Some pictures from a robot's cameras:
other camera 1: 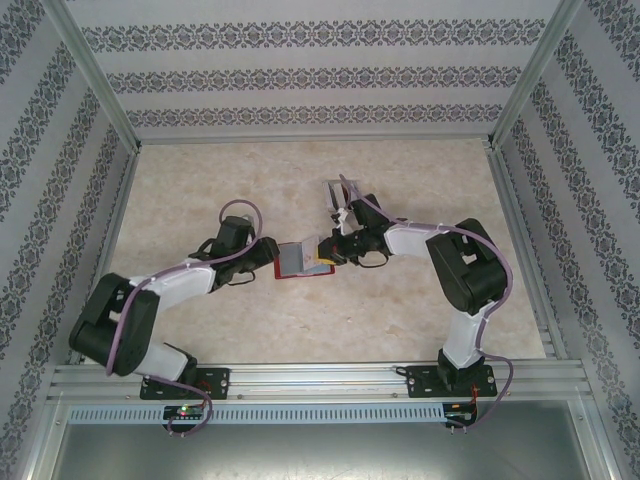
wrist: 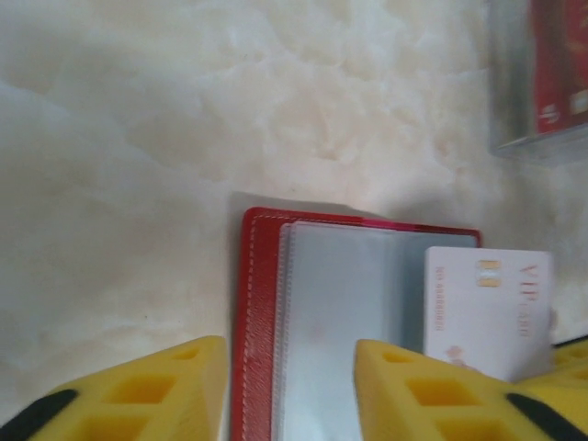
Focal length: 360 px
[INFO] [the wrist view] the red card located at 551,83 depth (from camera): 20.5 cm
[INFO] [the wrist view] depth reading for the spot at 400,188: 18.8 cm
